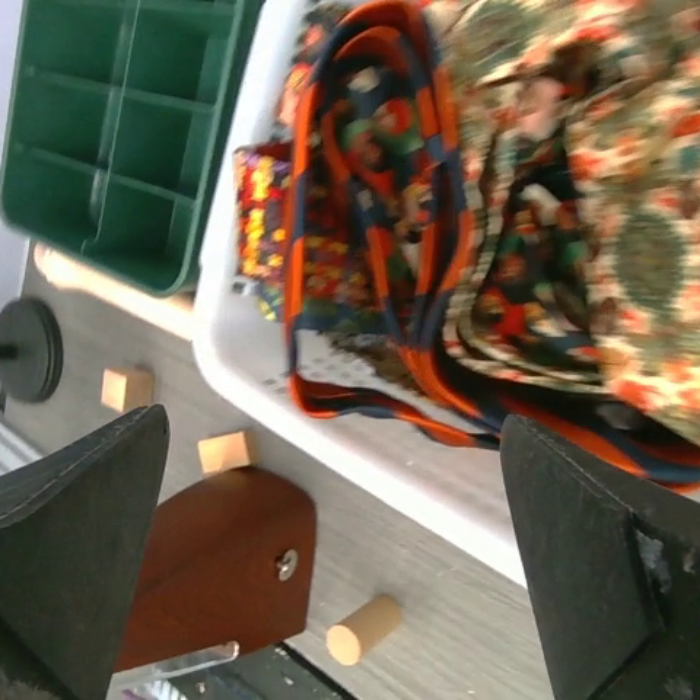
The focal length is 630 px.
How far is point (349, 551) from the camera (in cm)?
43.1
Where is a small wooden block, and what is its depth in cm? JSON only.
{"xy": [126, 382], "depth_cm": 51.4}
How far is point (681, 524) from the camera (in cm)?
8.0
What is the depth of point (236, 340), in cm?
35.5
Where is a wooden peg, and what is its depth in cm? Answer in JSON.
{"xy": [375, 620], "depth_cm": 39.1}
